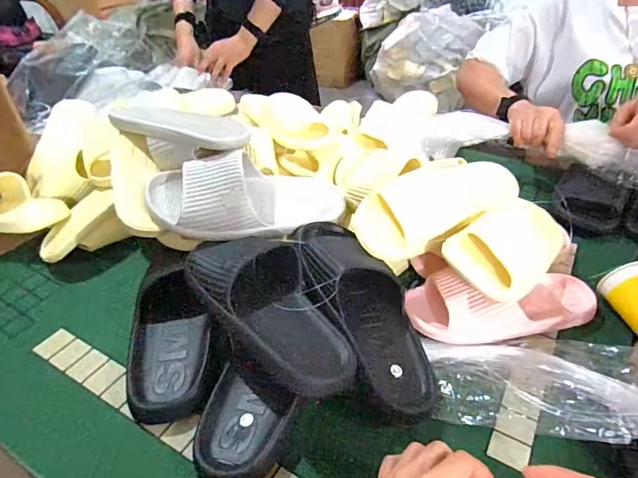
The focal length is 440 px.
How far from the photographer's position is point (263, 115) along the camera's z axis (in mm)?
724

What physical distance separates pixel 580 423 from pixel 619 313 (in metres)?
0.20

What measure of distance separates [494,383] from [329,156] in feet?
1.28

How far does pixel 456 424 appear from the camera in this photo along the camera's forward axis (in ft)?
1.47

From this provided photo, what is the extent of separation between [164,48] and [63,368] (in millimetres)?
1083

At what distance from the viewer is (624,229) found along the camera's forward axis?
0.68m

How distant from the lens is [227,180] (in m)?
0.56

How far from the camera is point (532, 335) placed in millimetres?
532

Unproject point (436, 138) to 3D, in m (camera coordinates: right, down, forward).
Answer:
(0.211, -0.181, 0.771)

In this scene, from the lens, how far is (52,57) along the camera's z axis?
1167mm

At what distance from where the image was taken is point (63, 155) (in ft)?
2.63

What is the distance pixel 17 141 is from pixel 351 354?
794 millimetres

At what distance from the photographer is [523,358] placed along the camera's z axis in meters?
0.49

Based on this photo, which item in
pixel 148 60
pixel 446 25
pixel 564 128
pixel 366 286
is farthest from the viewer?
pixel 446 25

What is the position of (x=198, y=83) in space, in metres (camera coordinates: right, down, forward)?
(-0.308, -0.401, 1.148)

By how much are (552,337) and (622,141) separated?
0.33 meters

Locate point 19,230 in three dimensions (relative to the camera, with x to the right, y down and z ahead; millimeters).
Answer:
(-448, -13, 682)

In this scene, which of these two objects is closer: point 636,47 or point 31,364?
point 31,364

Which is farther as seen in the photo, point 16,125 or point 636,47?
point 16,125

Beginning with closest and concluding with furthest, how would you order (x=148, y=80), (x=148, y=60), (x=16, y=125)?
(x=16, y=125) → (x=148, y=80) → (x=148, y=60)

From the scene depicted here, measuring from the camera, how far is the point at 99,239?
65.5 cm

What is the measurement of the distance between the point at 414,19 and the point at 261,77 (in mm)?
1651

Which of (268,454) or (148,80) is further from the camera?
(148,80)
